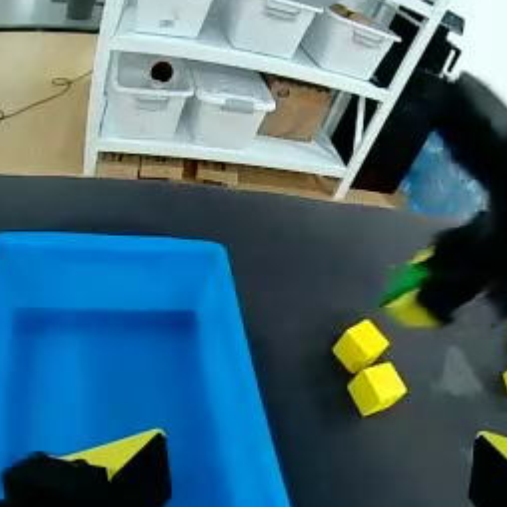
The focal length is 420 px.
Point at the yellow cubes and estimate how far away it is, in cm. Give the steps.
Pixel: (360, 344)
Edges: (340, 360), (379, 332)
Apparent span = sqrt((379 - 340)^2 + (360 - 332)^2) = 48 px
Real span ≈ 4.1 cm
Depth = focal length * real span / apparent span = 420 * 4.1 / 48 = 35.9 cm
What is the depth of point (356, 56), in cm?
140.3
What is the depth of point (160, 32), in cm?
114.1
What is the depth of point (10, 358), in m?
0.233
